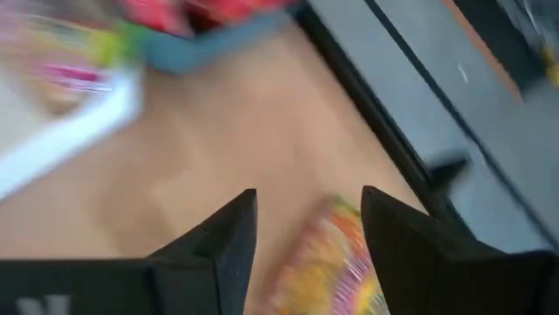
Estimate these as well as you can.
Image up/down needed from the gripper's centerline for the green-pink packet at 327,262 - Down.
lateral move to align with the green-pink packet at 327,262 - 3.0 centimeters right.
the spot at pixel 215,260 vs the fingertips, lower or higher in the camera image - Lower.
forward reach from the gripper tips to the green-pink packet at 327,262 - 9.1 centimeters.
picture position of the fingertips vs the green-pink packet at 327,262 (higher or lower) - Higher.
